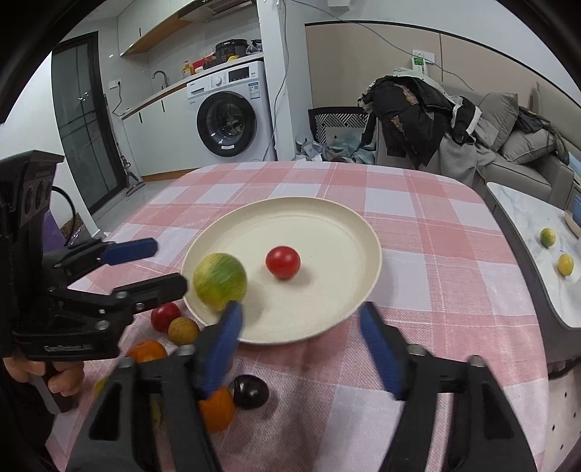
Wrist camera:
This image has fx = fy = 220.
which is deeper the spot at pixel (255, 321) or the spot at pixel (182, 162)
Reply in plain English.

Farther: the spot at pixel (182, 162)

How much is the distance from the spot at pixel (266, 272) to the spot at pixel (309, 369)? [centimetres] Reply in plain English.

Around 11.1 cm, point to point.

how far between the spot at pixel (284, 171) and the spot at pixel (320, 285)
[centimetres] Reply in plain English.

31.3 cm

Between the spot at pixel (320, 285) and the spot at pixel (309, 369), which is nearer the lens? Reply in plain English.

The spot at pixel (309, 369), I think.

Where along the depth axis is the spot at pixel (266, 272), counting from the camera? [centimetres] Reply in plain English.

Somewhere near 22.9 cm.

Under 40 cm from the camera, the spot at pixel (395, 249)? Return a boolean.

True

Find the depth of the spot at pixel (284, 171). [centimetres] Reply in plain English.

Looks like 44.3 cm.

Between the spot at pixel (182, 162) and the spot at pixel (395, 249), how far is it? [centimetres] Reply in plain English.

My estimate is 229.2 cm.

